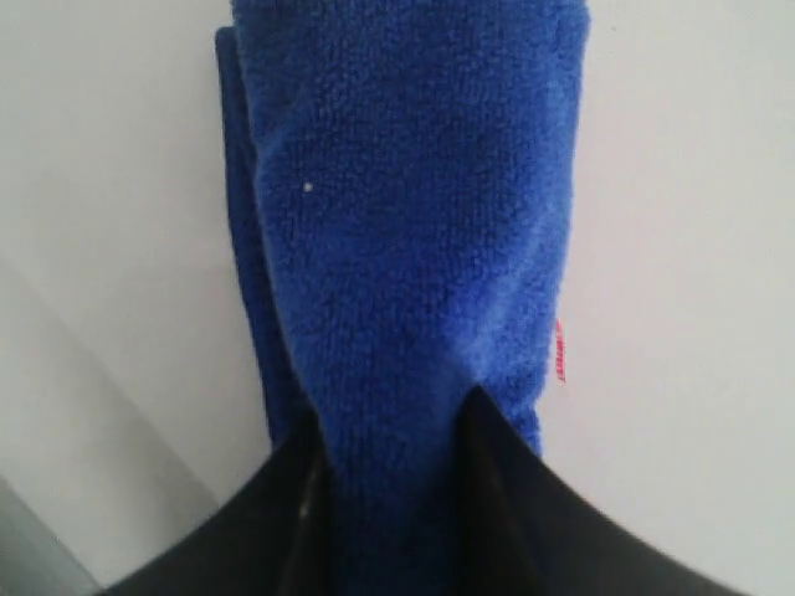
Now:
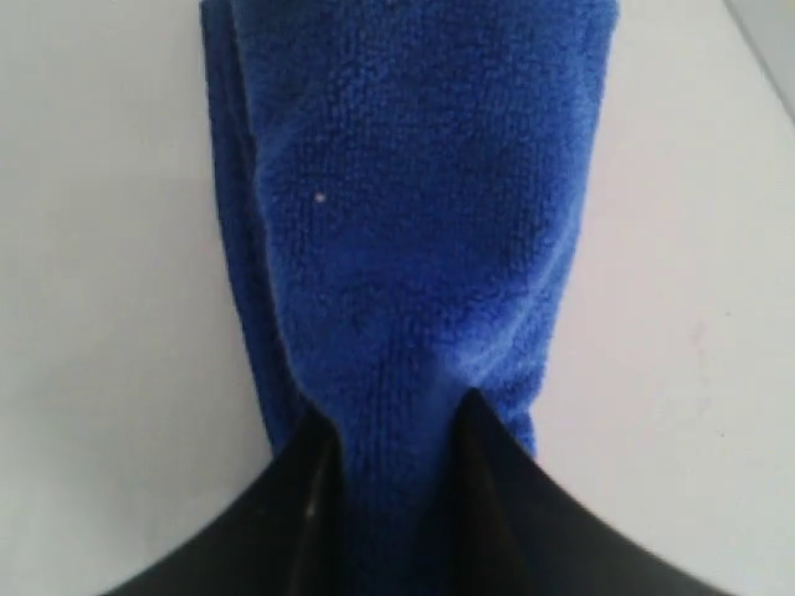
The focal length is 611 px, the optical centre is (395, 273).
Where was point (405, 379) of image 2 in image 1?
moved
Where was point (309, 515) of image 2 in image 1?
on the gripper
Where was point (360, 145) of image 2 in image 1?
moved
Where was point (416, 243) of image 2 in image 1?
moved
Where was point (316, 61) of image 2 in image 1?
moved
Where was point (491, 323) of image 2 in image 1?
moved
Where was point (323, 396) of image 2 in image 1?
moved
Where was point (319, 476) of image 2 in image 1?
on the gripper
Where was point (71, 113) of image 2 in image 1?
out of view
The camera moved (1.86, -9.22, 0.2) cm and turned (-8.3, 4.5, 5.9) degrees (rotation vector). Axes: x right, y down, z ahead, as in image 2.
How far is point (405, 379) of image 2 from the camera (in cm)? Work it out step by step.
Same point in image 1: it moved, so can't triangulate
Estimated depth ≈ 9.0 cm
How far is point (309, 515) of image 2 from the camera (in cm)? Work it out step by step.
Same point in image 1: it moves with the camera, so can't triangulate
Estimated depth ≈ 7.2 cm
